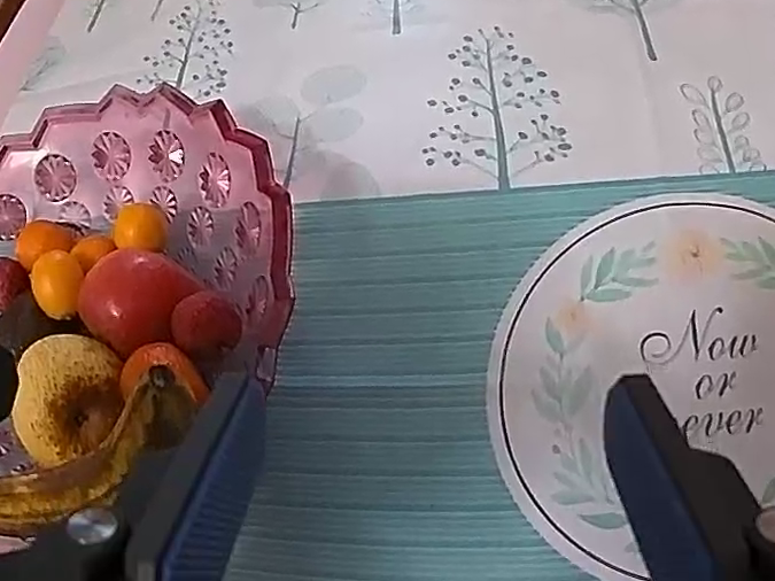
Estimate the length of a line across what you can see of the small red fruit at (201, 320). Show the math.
Physical size ≈ 3.2 cm
Endpoints: (181, 300), (230, 349)
Apparent size = √((230 − 181)² + (349 − 300)²) = 69 px
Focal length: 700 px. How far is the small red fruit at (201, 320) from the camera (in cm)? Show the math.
Depth = focal length × physical size ÷ apparent size = 700 × 3.2 ÷ 69 = 32.5 cm
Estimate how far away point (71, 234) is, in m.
0.38
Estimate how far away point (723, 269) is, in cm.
33.2
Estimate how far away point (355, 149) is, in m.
0.41
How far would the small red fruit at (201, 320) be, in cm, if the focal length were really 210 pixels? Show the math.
Depth = focal length × physical size ÷ apparent size = 210 × 3.2 ÷ 69 = 9.7 cm
